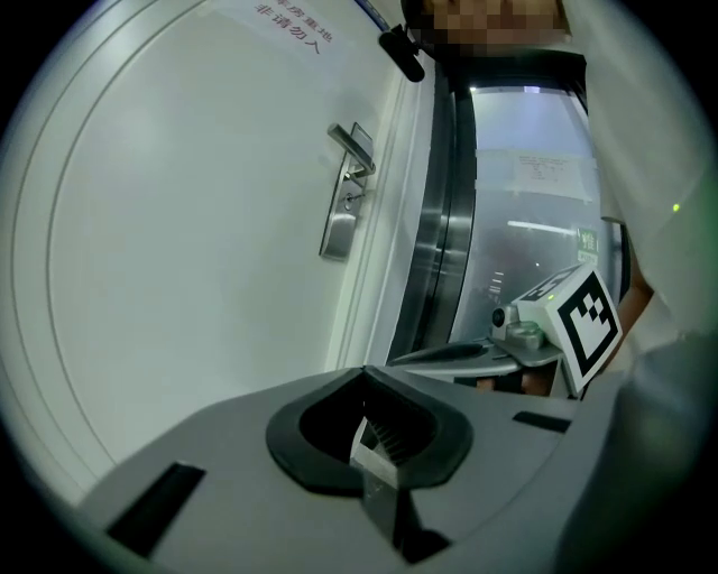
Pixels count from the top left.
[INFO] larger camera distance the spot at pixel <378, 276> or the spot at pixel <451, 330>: spot at pixel <451, 330>
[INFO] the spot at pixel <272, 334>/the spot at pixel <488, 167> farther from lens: spot at pixel <488, 167>
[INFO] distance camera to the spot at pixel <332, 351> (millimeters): 401
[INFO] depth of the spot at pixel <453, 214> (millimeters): 634
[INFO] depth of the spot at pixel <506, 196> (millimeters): 513
